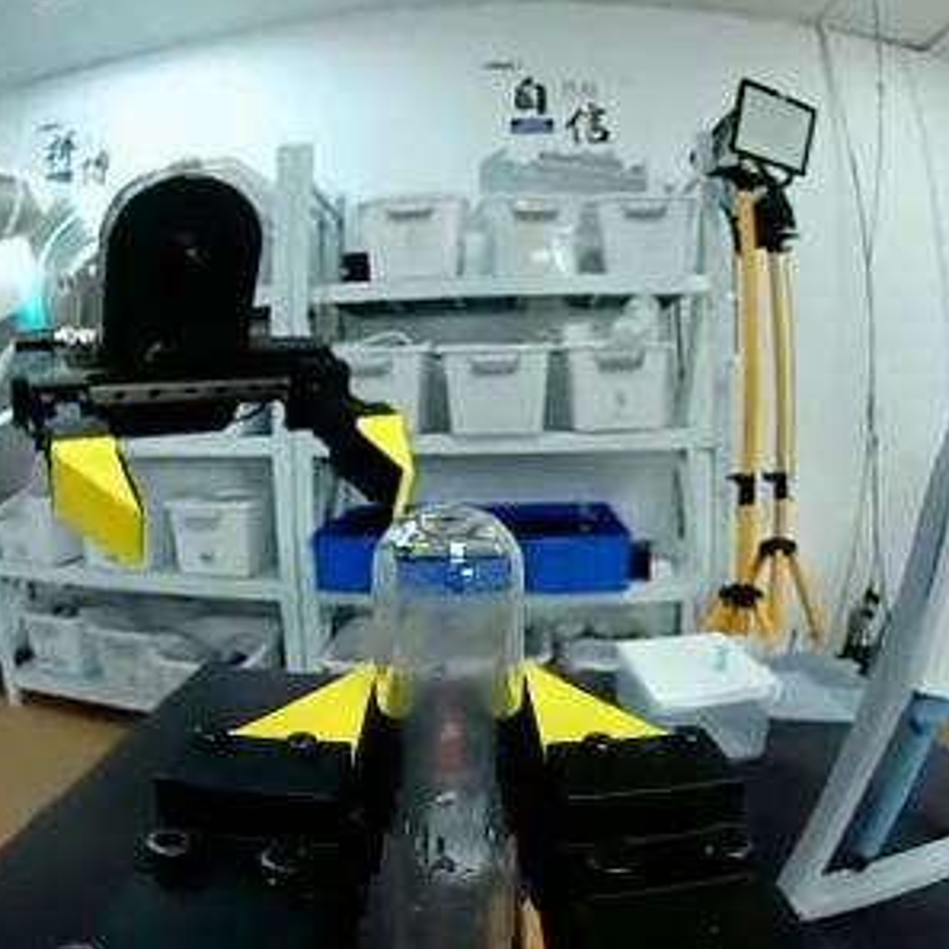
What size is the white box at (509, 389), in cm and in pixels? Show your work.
Real size ≈ 24.3 cm
Endpoints: (448, 389), (544, 389)
Size in pixels = 544 - 448 = 96 px
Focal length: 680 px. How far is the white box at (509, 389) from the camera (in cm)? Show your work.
Distance from the camera = focal length · real size / size in pixels = 680 · 24.3 / 96 = 172.1 cm
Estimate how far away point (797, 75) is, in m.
2.208
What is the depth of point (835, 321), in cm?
222.2
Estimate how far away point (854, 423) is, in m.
2.225
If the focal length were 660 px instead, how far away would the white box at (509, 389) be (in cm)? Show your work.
Distance from the camera = focal length · real size / size in pixels = 660 · 24.3 / 96 = 167.1 cm
